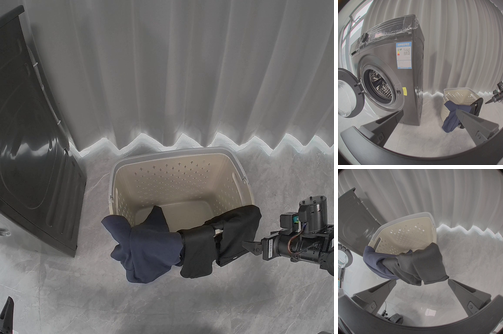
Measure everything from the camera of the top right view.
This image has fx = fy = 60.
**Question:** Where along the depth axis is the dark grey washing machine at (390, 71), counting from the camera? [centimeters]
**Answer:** 25.8 cm

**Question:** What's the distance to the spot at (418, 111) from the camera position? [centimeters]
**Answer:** 39.1 cm

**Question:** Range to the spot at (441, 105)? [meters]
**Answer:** 0.565 m

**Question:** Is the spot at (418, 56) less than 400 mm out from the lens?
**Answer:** Yes

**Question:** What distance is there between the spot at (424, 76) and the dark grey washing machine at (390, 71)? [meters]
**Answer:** 0.630 m

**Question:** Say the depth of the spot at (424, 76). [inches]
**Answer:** 33.5 in

